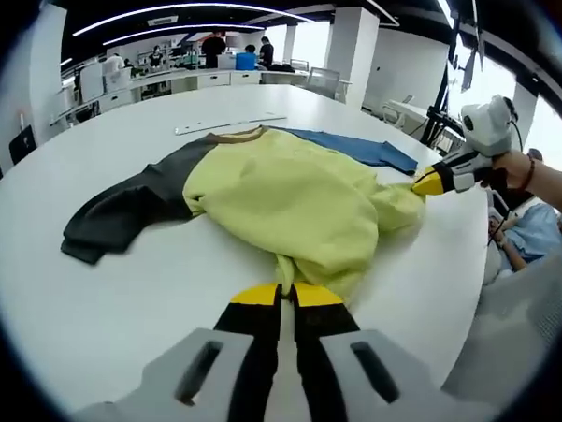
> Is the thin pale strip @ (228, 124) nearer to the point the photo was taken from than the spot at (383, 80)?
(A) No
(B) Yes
B
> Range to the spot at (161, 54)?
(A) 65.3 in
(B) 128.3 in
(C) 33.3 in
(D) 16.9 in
B
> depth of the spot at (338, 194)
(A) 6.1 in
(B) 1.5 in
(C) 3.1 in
A
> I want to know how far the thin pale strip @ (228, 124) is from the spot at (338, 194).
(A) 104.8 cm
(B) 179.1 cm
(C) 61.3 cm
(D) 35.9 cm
D
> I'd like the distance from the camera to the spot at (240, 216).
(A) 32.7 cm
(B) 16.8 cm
B
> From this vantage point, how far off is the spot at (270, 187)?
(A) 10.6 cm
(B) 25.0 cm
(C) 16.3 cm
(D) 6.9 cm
C
